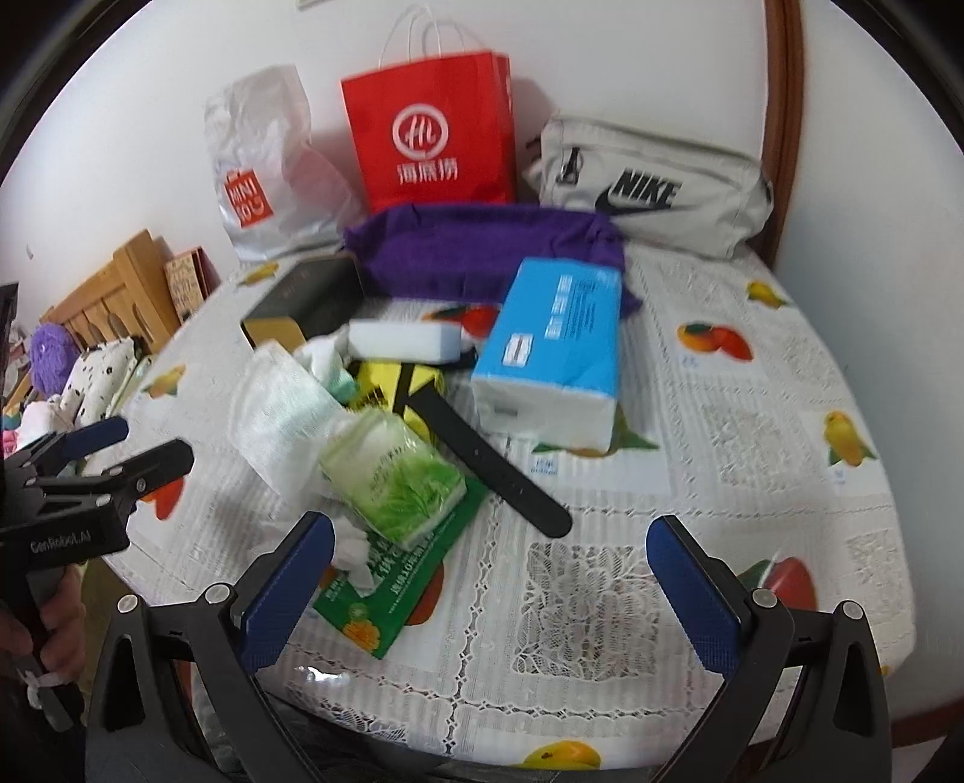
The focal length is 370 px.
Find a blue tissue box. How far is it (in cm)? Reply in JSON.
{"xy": [553, 349], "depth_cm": 22.4}
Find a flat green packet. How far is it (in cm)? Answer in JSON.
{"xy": [398, 584], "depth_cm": 18.6}
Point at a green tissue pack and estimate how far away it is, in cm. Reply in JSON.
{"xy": [391, 476], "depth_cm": 20.0}
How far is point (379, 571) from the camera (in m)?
0.192
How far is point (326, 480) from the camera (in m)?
0.227
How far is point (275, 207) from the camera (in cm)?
43.1
